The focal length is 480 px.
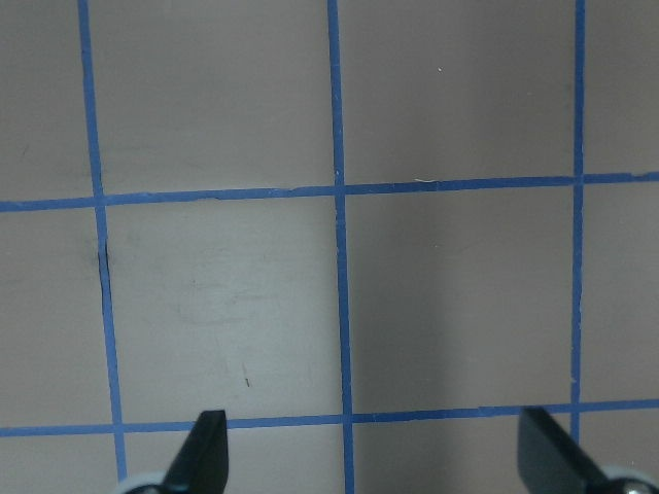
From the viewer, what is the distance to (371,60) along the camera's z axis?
467mm

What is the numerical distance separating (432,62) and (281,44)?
0.149 meters

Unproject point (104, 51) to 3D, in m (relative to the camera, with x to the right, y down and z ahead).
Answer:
(-0.224, -0.189, 0.463)

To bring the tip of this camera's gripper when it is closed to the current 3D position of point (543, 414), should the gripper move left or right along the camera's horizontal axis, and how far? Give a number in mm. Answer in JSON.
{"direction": "right", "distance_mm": 49}

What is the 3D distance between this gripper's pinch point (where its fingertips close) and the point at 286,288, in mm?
333

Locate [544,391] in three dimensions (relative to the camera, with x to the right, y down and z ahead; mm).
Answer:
(222, 154, 502)

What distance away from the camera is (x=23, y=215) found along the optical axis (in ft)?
1.564

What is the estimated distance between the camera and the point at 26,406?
49.5 cm

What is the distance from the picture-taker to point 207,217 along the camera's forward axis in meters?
0.480

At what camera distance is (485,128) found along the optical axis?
47.5 cm

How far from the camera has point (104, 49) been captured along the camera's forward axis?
1.518 ft

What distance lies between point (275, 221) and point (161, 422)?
0.244 metres

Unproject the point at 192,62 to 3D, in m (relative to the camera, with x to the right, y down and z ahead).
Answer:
(-0.139, -0.180, 0.465)

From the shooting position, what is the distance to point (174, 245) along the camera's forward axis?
482 millimetres

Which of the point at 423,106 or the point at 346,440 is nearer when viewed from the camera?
the point at 423,106

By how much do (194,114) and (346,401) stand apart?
0.331 m

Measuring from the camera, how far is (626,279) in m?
0.491

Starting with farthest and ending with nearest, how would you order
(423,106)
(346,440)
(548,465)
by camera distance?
1. (346,440)
2. (423,106)
3. (548,465)

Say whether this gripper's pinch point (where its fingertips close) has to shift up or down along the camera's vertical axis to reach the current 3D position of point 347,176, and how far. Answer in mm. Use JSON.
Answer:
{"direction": "up", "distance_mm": 128}

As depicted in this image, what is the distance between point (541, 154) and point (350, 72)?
208 millimetres

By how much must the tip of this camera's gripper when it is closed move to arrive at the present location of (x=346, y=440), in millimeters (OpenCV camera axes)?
(1, 148, 343)

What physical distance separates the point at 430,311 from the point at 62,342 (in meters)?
0.381

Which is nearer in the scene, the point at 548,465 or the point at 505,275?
the point at 548,465

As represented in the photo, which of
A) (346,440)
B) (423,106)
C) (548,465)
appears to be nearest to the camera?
(548,465)

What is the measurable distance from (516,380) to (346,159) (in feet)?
0.955

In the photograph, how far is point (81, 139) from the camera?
18.52 inches
